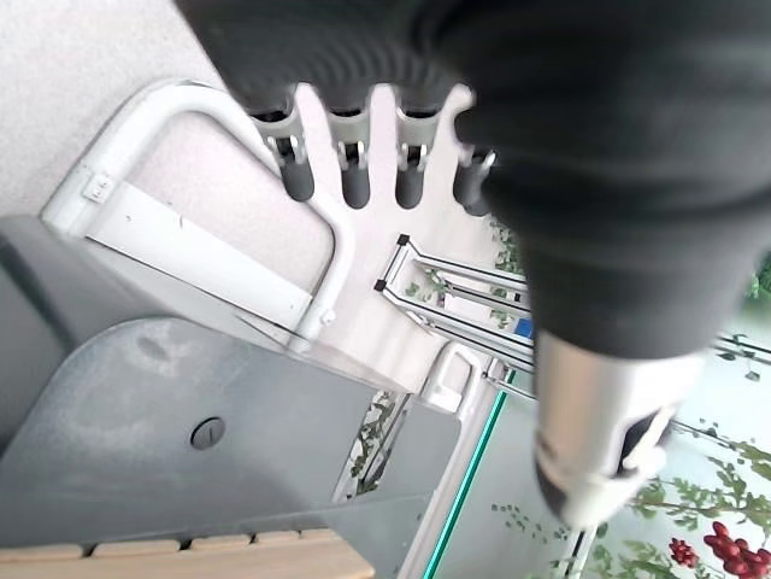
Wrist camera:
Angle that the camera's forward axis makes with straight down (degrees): 56
